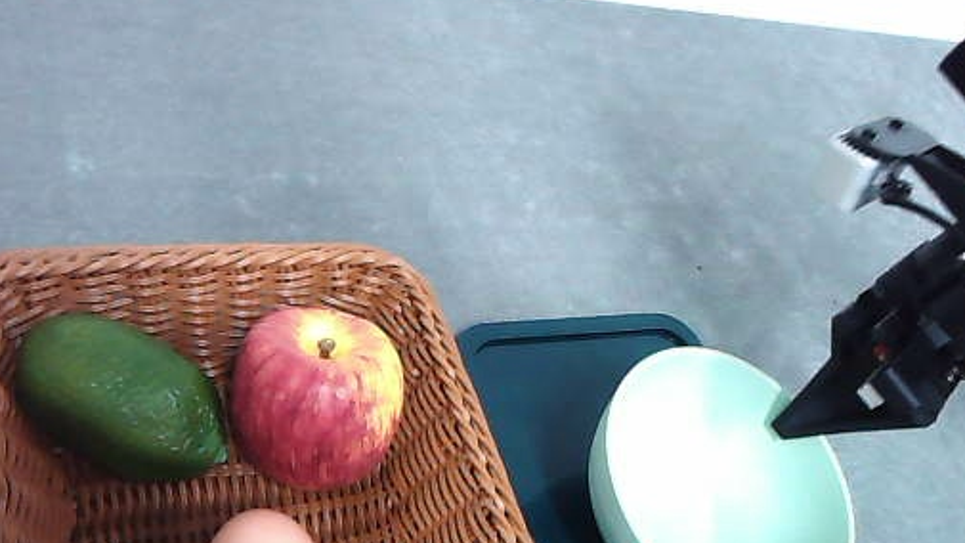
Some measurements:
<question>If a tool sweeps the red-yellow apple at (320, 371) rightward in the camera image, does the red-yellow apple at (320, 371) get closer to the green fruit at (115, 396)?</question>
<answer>No.</answer>
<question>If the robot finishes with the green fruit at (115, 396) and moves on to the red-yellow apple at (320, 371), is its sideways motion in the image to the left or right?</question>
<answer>Right.</answer>
